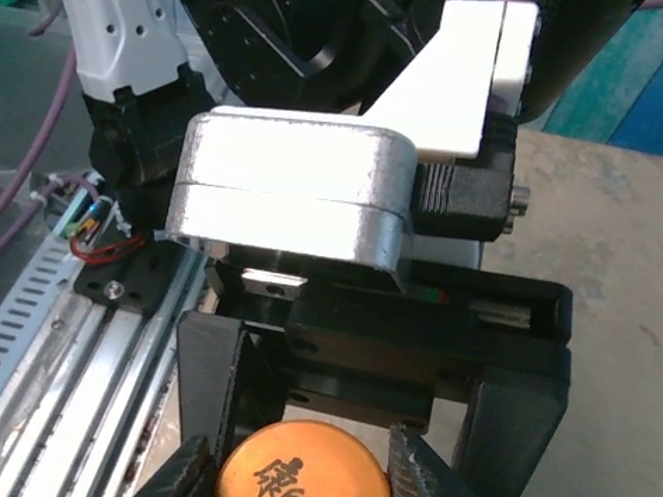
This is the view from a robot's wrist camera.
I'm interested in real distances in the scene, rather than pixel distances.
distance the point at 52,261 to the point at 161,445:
7.5 inches
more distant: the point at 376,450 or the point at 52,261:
The point at 52,261
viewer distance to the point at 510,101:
4.0 inches
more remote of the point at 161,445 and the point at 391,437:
The point at 161,445
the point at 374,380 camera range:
6.7 inches
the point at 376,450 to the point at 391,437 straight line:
11.8 inches
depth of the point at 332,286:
5.9 inches
